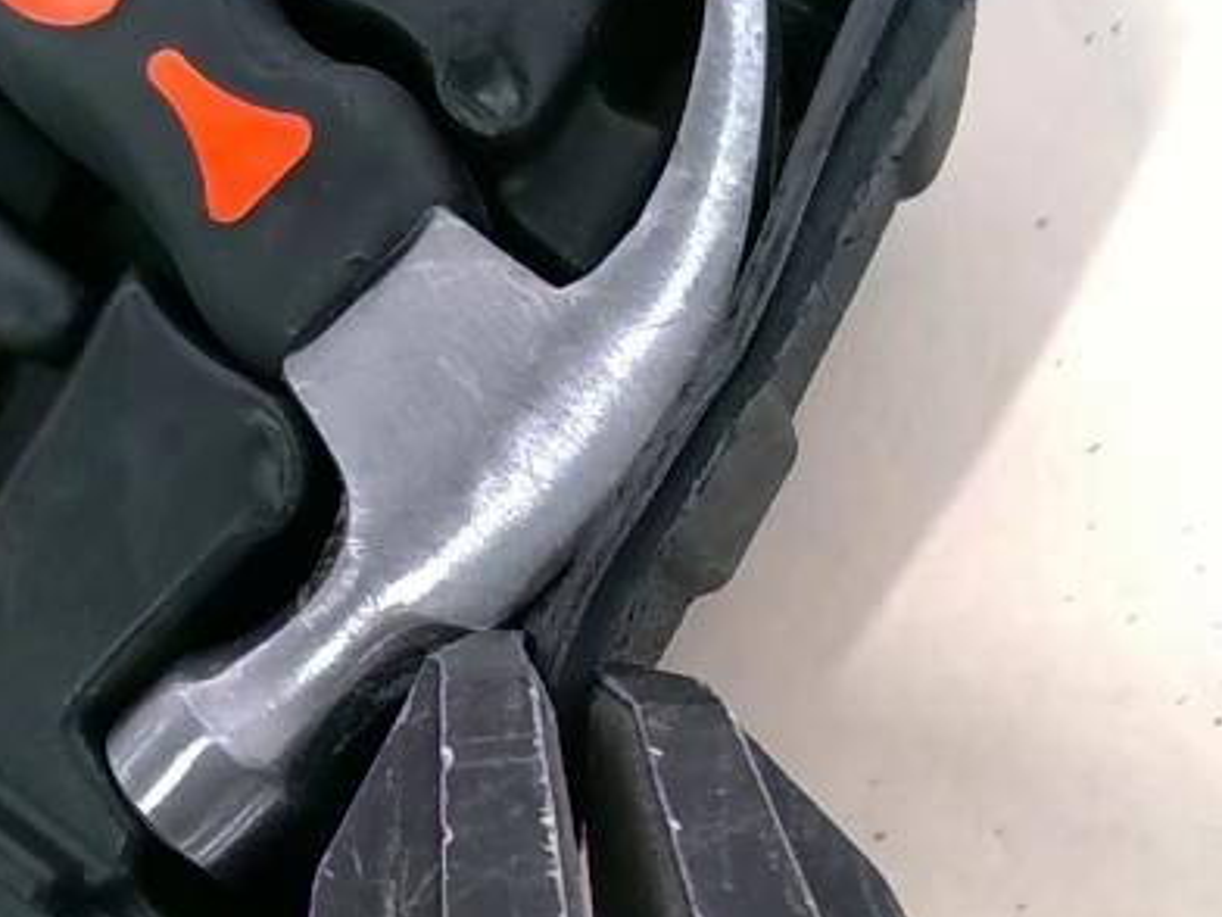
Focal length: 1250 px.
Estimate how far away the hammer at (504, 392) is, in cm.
10.9
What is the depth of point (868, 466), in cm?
14.0
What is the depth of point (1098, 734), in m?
0.125
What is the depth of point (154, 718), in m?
0.116
